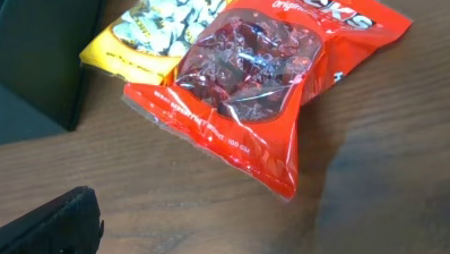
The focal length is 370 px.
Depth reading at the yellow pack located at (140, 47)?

The camera is 0.256 metres from the yellow pack located at (140, 47).

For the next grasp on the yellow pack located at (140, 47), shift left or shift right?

Left!

